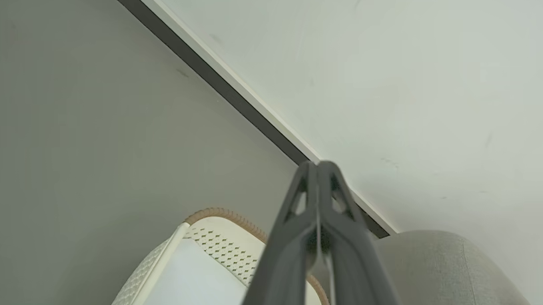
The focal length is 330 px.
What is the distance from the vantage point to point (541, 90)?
0.58m

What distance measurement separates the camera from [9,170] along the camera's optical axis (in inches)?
17.59

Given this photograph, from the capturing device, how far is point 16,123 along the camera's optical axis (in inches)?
18.74

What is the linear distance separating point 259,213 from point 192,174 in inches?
6.74

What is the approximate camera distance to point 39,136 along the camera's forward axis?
1.605 ft

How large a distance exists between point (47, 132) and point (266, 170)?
433mm

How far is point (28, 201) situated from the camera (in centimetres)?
44.6

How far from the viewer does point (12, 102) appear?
0.48 meters

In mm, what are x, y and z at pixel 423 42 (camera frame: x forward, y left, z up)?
(587, -291, 213)

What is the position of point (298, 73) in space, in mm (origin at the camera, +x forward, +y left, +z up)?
(702, -61, 173)

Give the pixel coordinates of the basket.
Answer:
(150, 292)

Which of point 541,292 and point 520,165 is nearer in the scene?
point 520,165

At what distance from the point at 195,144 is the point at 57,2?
1.126ft

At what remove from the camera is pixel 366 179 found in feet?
2.83

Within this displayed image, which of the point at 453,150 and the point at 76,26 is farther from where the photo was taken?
the point at 453,150

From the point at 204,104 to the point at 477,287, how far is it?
647mm

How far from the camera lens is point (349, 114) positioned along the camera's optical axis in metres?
0.74

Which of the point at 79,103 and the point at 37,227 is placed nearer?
the point at 37,227

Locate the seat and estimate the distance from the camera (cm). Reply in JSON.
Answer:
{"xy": [450, 284], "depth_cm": 53.3}
